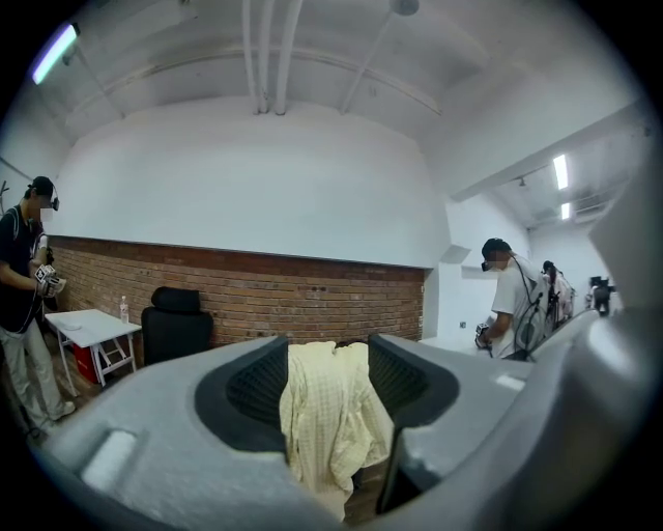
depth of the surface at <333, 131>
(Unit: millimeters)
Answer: 1256 mm
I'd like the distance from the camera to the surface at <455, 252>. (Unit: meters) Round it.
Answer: 1.27 m
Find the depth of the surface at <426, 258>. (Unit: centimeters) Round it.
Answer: 135 cm
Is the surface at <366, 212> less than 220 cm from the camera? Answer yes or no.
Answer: Yes
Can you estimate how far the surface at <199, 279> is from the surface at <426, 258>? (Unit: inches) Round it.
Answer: 76 in
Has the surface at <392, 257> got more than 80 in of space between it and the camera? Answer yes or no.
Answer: No
